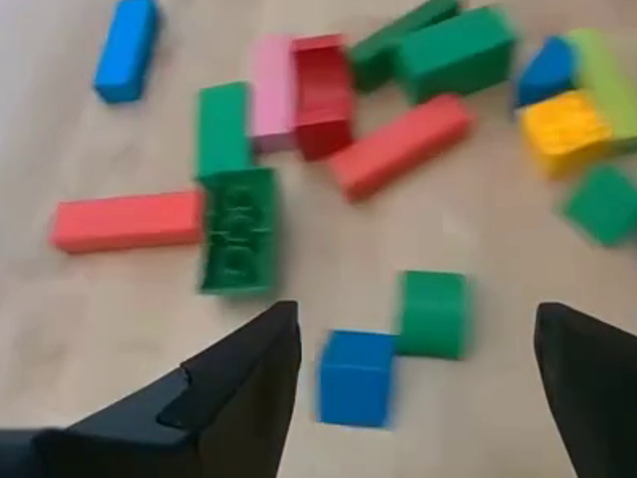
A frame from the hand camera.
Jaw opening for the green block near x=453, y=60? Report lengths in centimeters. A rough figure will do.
roughly 4 cm
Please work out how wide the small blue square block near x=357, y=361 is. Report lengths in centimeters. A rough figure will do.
roughly 3 cm
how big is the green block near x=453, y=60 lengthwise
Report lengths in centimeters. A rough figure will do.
roughly 6 cm
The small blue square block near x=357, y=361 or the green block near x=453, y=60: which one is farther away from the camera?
the green block
